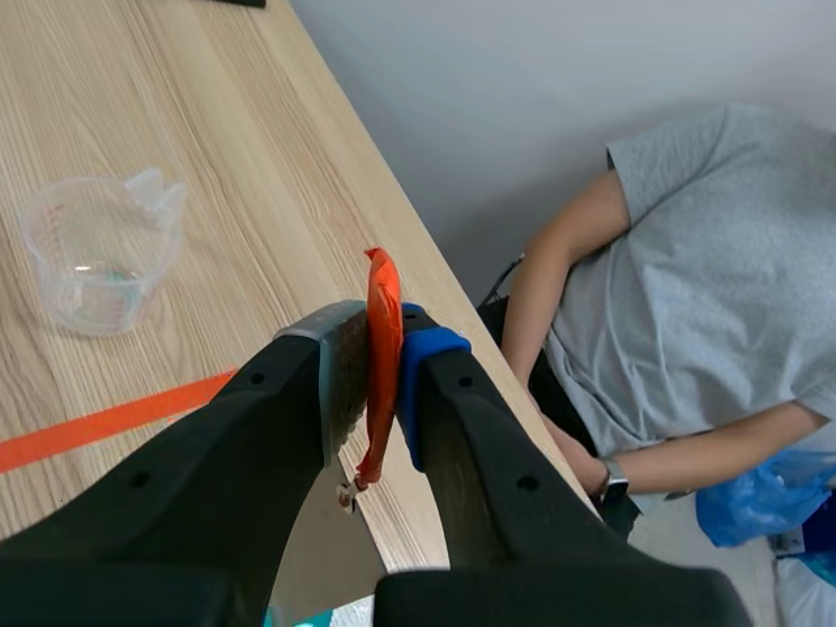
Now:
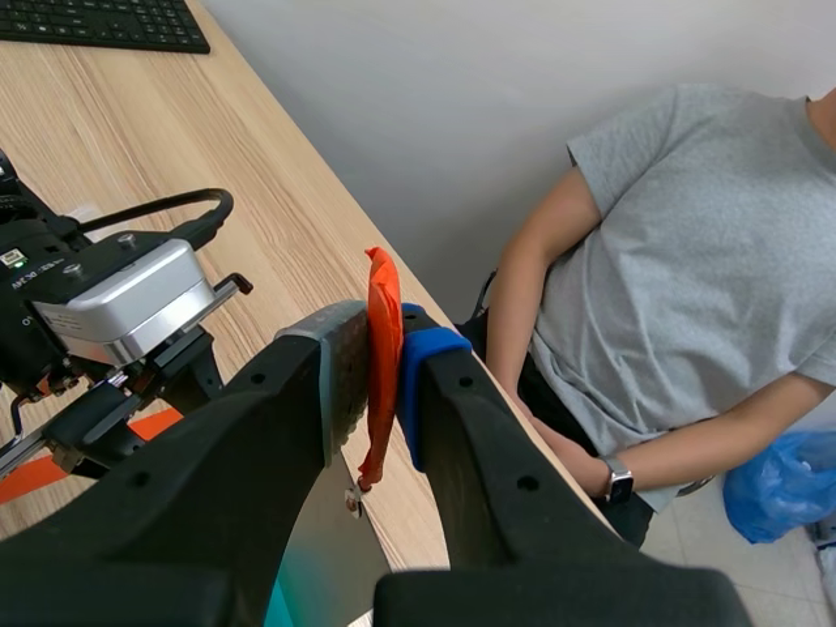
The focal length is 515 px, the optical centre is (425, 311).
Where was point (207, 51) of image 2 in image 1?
[262, 6]
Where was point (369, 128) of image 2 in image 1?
[410, 103]
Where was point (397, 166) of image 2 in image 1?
[432, 144]
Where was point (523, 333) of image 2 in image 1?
[539, 329]
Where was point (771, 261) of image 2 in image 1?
[791, 293]
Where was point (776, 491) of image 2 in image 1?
[748, 501]
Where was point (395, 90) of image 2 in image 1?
[442, 69]
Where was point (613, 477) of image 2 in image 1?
[610, 479]
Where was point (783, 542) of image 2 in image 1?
[745, 548]
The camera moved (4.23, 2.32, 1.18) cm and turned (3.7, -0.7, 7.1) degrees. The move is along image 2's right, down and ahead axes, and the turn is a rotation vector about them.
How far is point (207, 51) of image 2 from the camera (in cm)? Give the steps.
Match in image 1: (262, 6)
Lens distortion: small
With the camera's turn undone = (262, 6) rotated by (-3.7, 0.7, -7.1) degrees = (241, 71)
Disparity in x = 241 − 207 = 34 px
Pixels from centre = 241 − 425 = -184 px
Depth = (focal length × move right − pixels from centre × move ahead) / disparity = (515 × 4.23 − (-184) × 1.18) / 34 = (2178.45 − (-217.12)) / 34 = 2395.57 / 34 = 70.5 cm
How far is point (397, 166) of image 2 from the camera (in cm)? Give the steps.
Match in image 1: (432, 144)
Lens distortion: small
With the camera's turn undone = (432, 144) rotated by (-3.7, 0.7, -7.1) degrees = (420, 180)
Disparity in x = 420 − 397 = 23 px
Pixels from centre = 420 − 425 = -5 px
Depth = (focal length × move right − pixels from centre × move ahead) / disparity = (515 × 4.23 − (-5) × 1.18) / 23 = (2178.45 − (-5.9)) / 23 = 2184.35 / 23 = 95.0 cm
